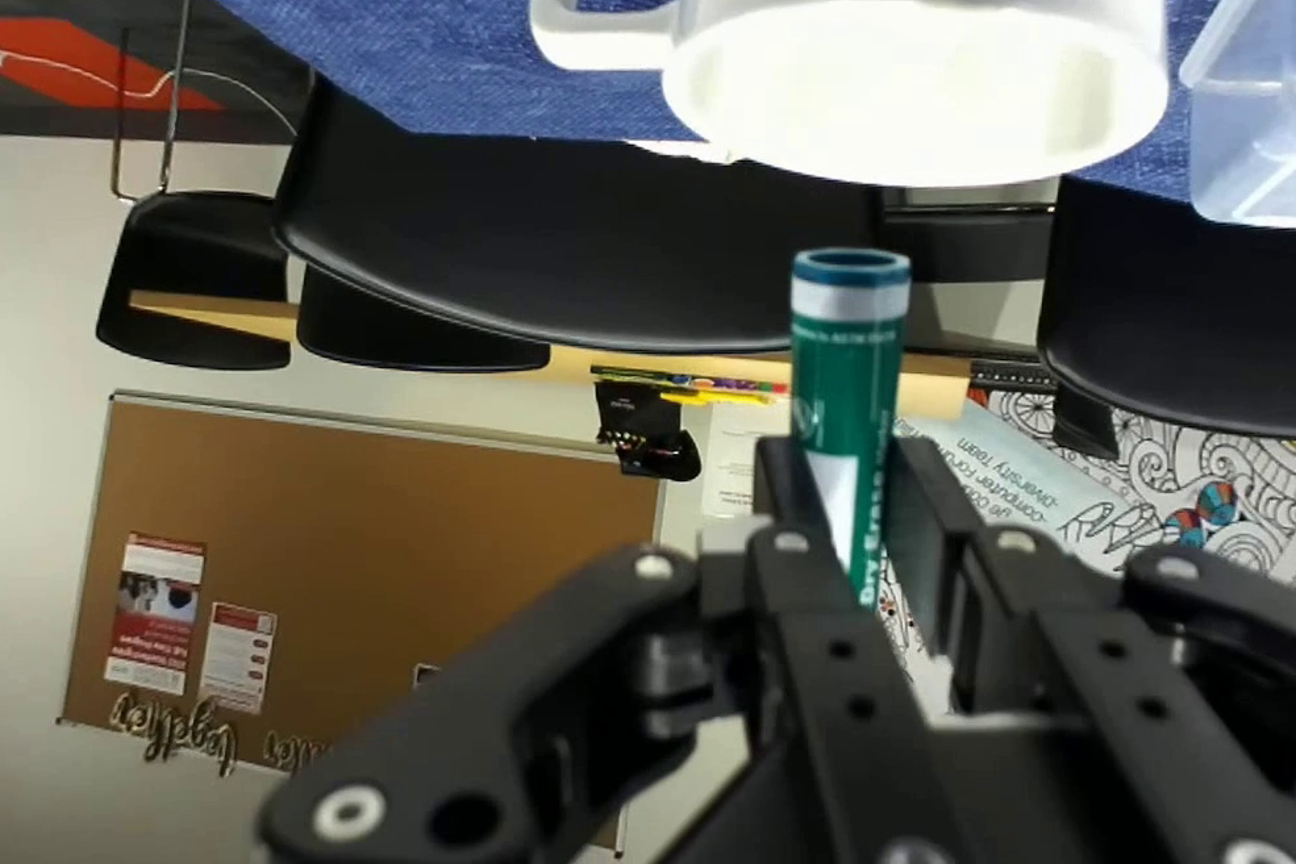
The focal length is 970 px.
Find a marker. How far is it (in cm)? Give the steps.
Pixel: (850, 378)
Edge pixels: (791, 420), (892, 430)
Span in the image = √((892 - 791)² + (430 - 420)²) = 101 px
Physical span ≈ 1.6 cm
Distance = focal length × physical span / span in the image = 970 × 1.6 / 101 = 15.4 cm
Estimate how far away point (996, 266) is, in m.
1.880
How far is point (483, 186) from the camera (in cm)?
73.9
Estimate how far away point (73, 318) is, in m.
2.906
